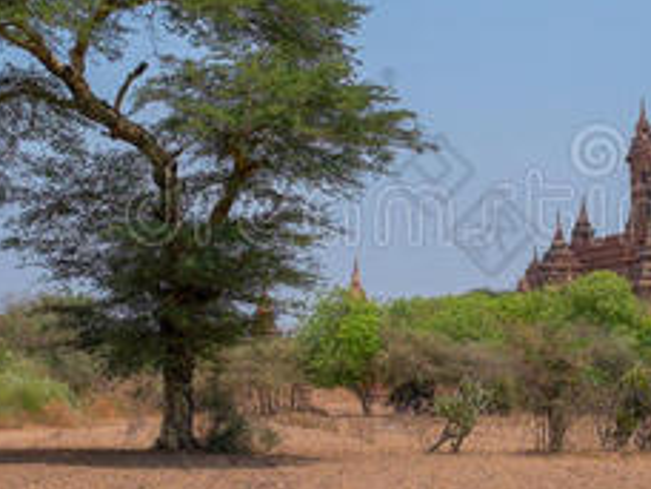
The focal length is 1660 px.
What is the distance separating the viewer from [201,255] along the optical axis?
66.9ft

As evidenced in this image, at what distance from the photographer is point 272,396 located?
127ft

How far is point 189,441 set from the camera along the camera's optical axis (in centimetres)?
2225

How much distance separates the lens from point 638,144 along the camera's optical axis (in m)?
70.2

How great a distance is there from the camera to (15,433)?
32.1m

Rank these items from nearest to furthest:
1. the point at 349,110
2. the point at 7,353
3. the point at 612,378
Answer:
the point at 349,110 < the point at 612,378 < the point at 7,353

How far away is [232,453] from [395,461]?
7.47 ft

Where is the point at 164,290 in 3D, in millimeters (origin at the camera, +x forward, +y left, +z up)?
(21014, 2001, -565)

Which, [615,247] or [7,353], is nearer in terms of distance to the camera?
[7,353]

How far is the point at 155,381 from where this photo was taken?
117 feet

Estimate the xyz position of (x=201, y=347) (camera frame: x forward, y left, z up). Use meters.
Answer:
(21.22, 1.55, -1.29)

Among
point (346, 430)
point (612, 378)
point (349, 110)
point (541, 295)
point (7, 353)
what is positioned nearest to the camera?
point (349, 110)

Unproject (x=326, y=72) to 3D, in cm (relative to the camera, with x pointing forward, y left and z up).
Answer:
(1941, -2, 200)

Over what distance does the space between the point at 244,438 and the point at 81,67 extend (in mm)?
5586

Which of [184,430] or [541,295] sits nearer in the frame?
[184,430]

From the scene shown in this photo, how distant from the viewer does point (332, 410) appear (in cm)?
4554

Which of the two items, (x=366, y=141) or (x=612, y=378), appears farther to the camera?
(x=612, y=378)

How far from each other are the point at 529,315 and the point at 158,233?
112 feet

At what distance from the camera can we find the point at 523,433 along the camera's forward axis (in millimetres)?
28812

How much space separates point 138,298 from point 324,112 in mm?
3505

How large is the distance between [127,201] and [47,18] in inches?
131

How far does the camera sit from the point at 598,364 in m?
26.4

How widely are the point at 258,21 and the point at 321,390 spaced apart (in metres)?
28.5
